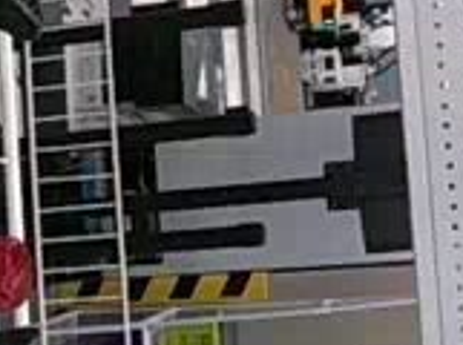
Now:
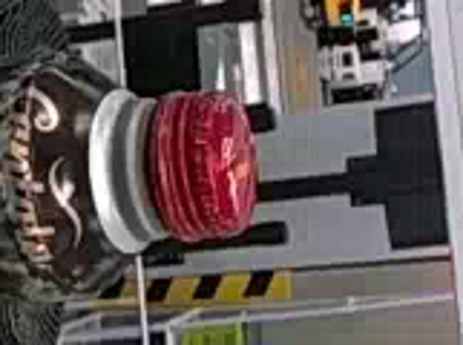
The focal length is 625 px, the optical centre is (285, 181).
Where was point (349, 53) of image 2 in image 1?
[331, 56]
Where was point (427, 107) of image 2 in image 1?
[398, 119]
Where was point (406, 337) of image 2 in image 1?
[380, 339]
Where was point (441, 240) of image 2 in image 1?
[410, 245]
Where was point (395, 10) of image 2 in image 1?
[377, 15]
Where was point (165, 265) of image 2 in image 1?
[142, 265]
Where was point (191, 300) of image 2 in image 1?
[168, 299]
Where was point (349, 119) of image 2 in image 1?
[327, 124]
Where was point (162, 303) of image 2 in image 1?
[139, 302]
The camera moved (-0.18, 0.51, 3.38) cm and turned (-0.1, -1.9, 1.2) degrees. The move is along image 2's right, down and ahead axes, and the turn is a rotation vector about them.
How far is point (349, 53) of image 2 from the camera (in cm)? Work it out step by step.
Match in image 1: (331, 56)
Lens distortion: small
With the camera's turn undone = (331, 56) rotated by (0.1, 1.9, -1.2) degrees = (349, 53)
Disparity in x = 349 - 349 = 0 px, too small to triangulate
Depth by eye ≈ 855.9 cm
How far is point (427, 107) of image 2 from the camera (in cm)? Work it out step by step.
Match in image 1: (398, 119)
Lens distortion: small
With the camera's turn undone = (398, 119) rotated by (0.1, 1.9, -1.2) degrees = (418, 115)
Disparity in x = 418 - 427 = -9 px, too small to triangulate
Depth by eye ≈ 147.0 cm
